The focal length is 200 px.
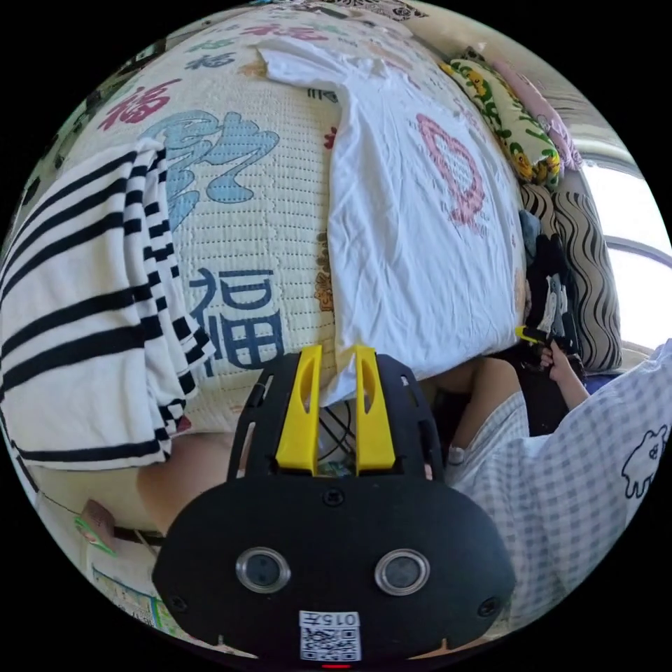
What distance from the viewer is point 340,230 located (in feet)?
0.61

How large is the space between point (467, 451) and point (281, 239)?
20.05 inches

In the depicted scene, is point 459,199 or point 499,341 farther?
point 499,341

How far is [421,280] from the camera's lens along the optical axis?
0.25 meters

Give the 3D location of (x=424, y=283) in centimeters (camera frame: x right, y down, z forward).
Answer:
(12.2, -8.4, 25.5)

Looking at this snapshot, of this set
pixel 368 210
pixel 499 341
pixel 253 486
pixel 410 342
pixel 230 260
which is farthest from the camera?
pixel 499 341

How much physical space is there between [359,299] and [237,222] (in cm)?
14.2

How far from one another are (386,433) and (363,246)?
0.19 m

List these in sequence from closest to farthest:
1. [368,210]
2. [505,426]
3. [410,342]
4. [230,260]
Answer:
[230,260], [368,210], [410,342], [505,426]

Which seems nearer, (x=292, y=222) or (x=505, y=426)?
(x=292, y=222)

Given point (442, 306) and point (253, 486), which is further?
point (442, 306)

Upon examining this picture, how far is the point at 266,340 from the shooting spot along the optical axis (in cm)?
16.5

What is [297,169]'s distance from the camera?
0.15 meters

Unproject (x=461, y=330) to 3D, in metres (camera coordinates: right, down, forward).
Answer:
(0.232, -0.024, 0.328)

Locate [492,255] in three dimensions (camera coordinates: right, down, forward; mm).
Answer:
(386, -218, 374)

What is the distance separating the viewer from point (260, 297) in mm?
161

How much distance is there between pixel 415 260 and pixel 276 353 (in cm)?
21.2

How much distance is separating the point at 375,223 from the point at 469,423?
0.47 meters

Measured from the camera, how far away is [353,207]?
0.19 meters

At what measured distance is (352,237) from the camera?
7.62 inches

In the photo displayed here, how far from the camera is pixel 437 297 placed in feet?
0.90

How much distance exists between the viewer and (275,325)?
0.552ft

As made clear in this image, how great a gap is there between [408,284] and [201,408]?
0.27 metres
